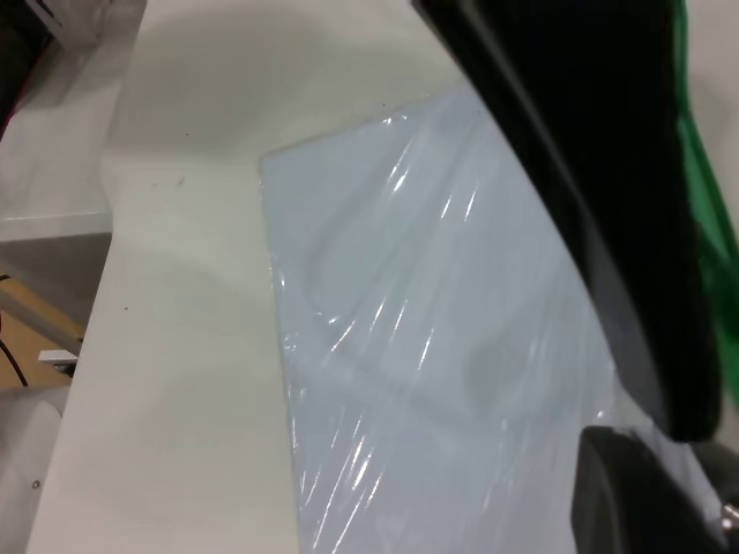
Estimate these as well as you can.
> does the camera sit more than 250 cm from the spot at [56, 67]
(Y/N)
N.
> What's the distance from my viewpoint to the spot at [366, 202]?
Approx. 35.0 cm.
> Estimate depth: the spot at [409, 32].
Approx. 39.5 cm.
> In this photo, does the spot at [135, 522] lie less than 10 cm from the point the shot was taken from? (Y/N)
N.
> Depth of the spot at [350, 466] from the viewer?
Approx. 28.9 cm.
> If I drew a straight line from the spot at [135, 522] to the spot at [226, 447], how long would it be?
Approx. 5.0 cm.
